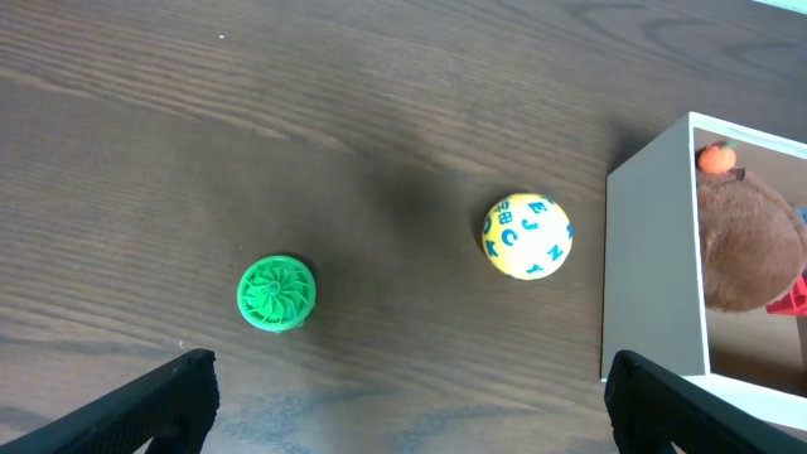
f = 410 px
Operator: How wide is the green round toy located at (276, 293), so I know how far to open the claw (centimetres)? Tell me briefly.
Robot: 5.2 cm wide.
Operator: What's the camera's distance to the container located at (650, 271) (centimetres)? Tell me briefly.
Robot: About 29.0 cm.
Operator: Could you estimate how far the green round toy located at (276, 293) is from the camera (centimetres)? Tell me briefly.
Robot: It's roughly 27.6 cm from the lens.
